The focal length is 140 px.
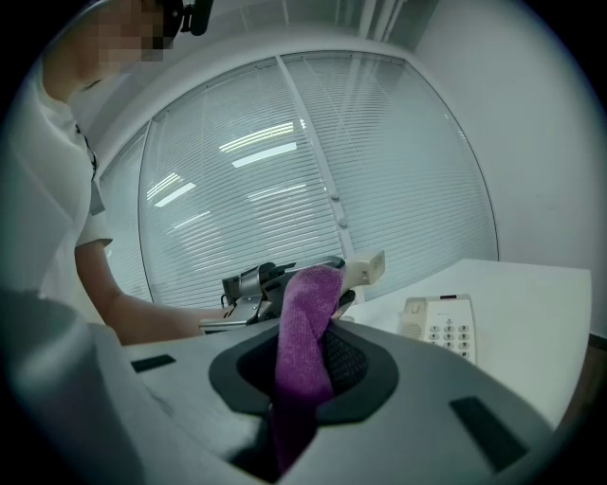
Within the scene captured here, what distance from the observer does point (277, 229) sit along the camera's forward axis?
0.566 metres

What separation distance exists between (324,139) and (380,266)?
24.81 inches

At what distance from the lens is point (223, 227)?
1.880 feet

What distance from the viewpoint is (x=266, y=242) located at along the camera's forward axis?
1.859ft

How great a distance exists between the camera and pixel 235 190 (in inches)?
22.58

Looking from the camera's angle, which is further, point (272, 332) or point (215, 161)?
point (215, 161)

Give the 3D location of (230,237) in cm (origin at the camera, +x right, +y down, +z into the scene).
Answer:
(-31.1, -2.4, 57.1)

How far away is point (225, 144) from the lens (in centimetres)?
58.2

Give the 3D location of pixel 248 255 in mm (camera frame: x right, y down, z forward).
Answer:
(-227, 52, 568)

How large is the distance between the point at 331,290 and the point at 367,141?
2.492ft

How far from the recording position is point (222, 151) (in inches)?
22.90

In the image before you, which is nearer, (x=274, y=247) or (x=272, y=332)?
(x=272, y=332)

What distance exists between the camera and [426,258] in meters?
0.551

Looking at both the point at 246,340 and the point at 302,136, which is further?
the point at 302,136

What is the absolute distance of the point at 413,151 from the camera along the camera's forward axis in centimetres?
55.9

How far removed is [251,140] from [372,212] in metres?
0.648

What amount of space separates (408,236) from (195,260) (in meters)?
0.979

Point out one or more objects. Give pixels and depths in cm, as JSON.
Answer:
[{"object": "handset", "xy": [366, 266], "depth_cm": 19.4}, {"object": "purple cloth", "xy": [306, 326], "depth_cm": 7.6}]
